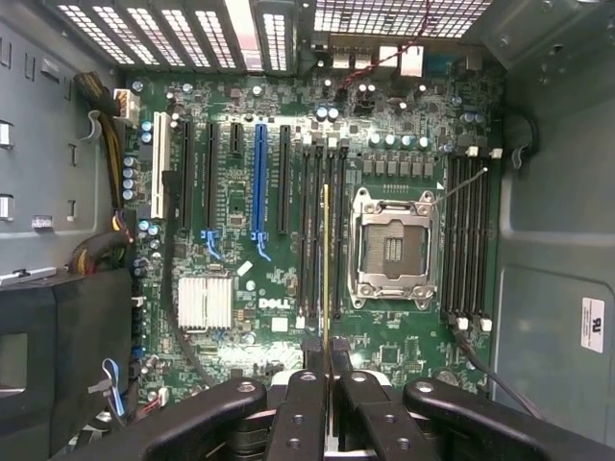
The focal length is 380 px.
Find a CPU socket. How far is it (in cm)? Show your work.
Location: (394, 232)
Opposite edges: (391, 299), (395, 201)
Apparent size = √((395 − 391)² + (299 − 201)²) = 98 px
True size ≈ 8.4 cm
Depth = focal length × true size ÷ apparent size = 380 × 8.4 ÷ 98 = 32.6 cm
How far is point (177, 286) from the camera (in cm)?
32.3
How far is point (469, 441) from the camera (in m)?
0.091
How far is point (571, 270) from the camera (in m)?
0.243
